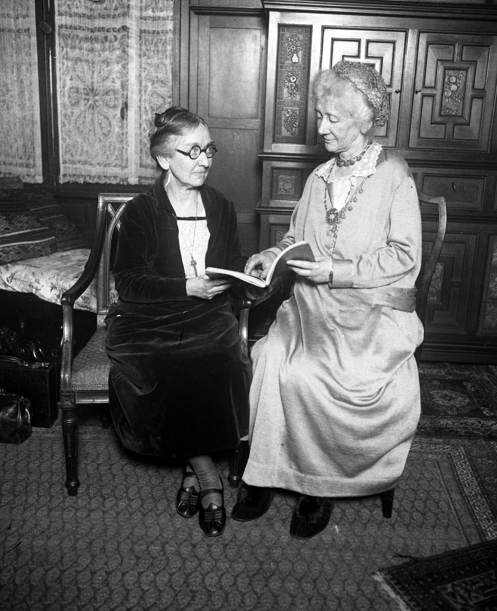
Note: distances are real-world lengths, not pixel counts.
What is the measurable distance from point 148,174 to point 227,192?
0.61m

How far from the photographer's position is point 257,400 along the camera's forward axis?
8.36ft

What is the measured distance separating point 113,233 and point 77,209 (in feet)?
6.05

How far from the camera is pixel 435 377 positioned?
4171mm

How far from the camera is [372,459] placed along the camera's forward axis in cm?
243

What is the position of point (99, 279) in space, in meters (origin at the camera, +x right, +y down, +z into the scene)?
(-0.74, -0.13, 3.12)

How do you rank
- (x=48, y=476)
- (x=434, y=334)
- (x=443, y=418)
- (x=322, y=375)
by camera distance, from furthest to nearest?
(x=434, y=334), (x=443, y=418), (x=48, y=476), (x=322, y=375)

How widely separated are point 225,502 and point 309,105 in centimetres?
256

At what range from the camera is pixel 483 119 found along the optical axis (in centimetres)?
403

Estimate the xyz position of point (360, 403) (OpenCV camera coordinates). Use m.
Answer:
(0.42, 0.37, 2.35)

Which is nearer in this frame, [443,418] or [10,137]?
[443,418]

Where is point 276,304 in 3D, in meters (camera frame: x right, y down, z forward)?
(0.16, -0.01, 3.59)

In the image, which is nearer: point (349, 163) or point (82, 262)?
point (349, 163)

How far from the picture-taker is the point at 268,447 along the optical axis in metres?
2.50

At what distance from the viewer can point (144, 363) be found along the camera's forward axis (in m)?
2.48

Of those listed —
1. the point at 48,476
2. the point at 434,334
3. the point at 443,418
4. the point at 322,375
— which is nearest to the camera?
the point at 322,375

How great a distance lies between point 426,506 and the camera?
8.78 ft

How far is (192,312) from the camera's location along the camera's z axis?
2.67m

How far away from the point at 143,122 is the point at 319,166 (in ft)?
7.64

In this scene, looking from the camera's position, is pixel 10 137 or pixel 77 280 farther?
pixel 10 137

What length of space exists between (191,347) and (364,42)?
2.49 metres

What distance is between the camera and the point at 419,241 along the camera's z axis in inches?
96.5

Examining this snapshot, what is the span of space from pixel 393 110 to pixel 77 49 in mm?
2304
